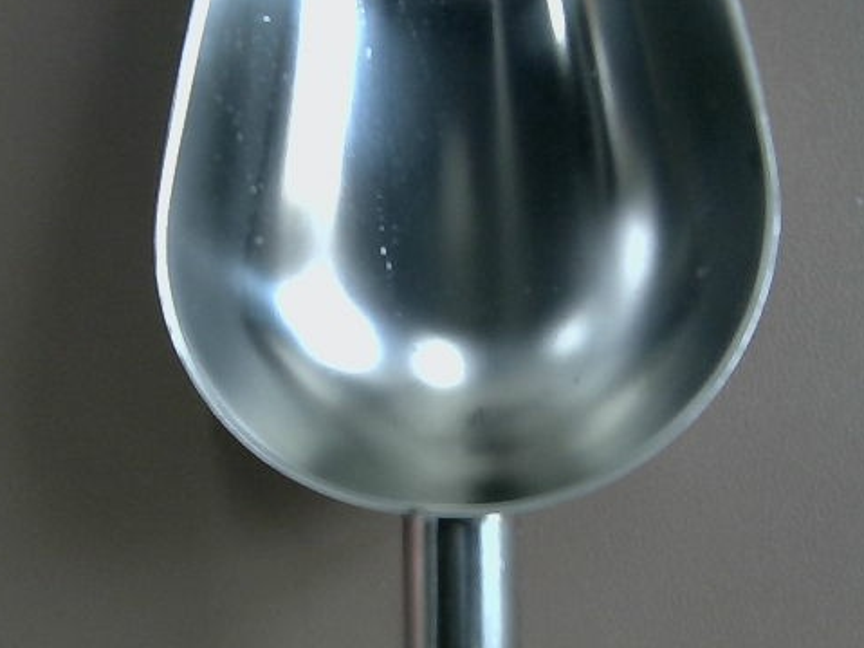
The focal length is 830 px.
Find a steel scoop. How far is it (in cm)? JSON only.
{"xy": [466, 197], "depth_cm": 14.3}
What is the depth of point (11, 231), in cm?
18.7
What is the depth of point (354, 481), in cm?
12.1
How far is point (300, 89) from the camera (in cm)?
14.3
